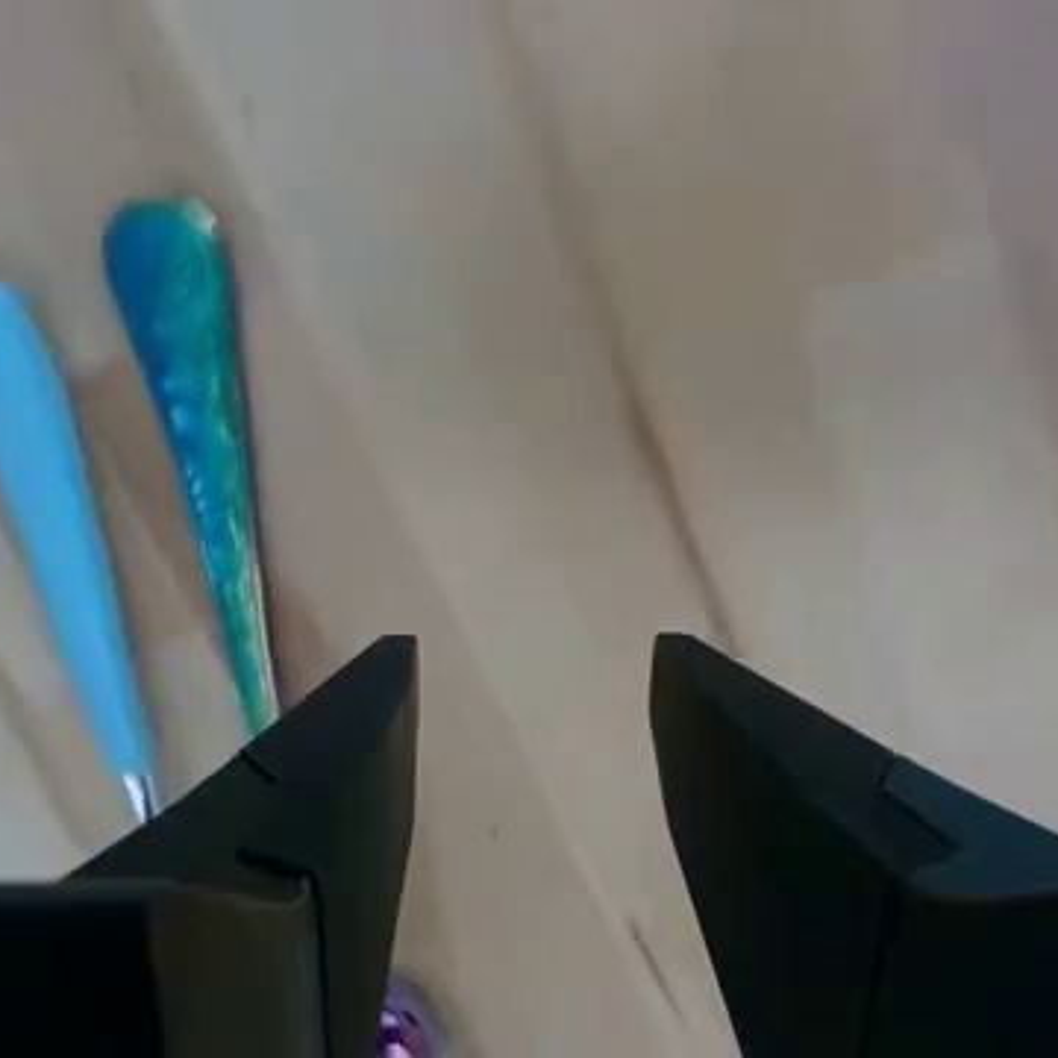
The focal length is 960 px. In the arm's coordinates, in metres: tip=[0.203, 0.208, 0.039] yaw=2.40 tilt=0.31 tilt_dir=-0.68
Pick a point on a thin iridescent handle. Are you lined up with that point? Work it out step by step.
Thin iridescent handle: at (166, 268)
Spot straight below the gripper: (618, 557)
Error right in the image ≈ -0.069 m
Error up in the image ≈ 0.040 m
Image right, in the arm's axes = (cos(yaw), sin(yaw)) = (cos(2.40), sin(2.40)) = (-0.737, 0.675)
Image up, in the arm's axes = (-sin(yaw), cos(yaw)) = (-0.675, -0.737)
Move = error right × image right + error up × image up = -0.069 × (-0.737, 0.675) + 0.040 × (-0.675, -0.737) = (0.024, -0.076) m
Target = tip + move = (0.203, 0.208) + (0.024, -0.076) = (0.227, 0.132) m
Distance to move = √(0.024² + (-0.076)²) = 0.080 m
Lined up (within 0.02 m)? 0.080 ≥ 0.02, so no
